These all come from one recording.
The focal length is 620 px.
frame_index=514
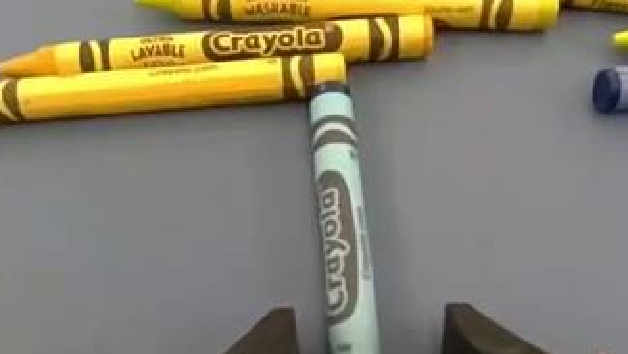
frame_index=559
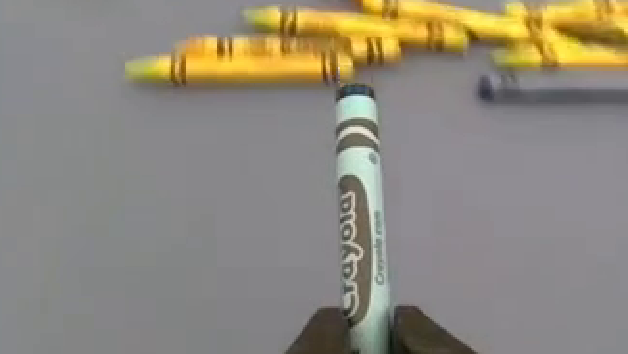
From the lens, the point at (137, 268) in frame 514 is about 116 millimeters away.
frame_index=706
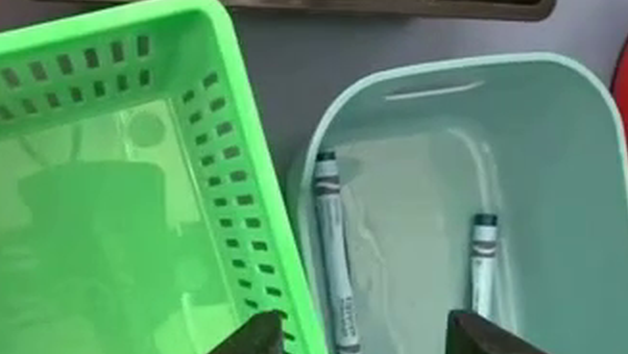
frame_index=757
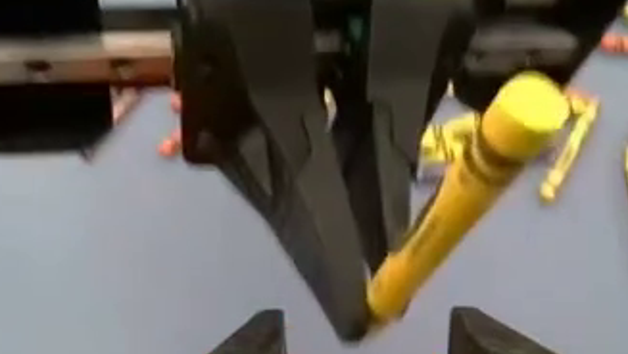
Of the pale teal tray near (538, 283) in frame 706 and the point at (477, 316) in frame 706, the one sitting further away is the pale teal tray near (538, 283) in frame 706.
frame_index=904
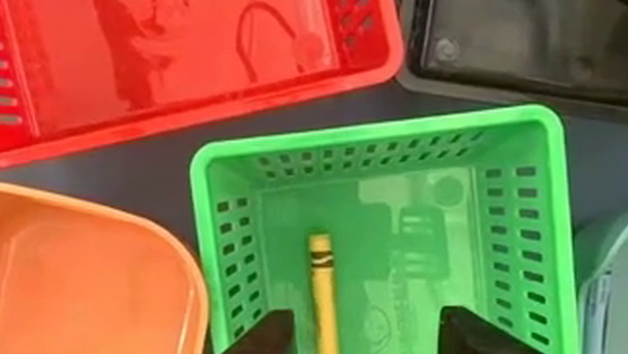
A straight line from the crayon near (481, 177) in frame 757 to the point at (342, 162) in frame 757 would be 81 millimeters long.
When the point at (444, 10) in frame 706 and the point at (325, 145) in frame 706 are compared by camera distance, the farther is the point at (325, 145) in frame 706.
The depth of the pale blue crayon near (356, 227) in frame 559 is 108 millimeters.
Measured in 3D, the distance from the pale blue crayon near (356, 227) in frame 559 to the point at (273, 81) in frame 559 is 160 millimeters.
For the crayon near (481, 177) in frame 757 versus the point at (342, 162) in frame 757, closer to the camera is the crayon near (481, 177) in frame 757.
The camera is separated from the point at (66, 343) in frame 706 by 199 millimeters.
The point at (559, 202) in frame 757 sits 397 millimeters from the camera.
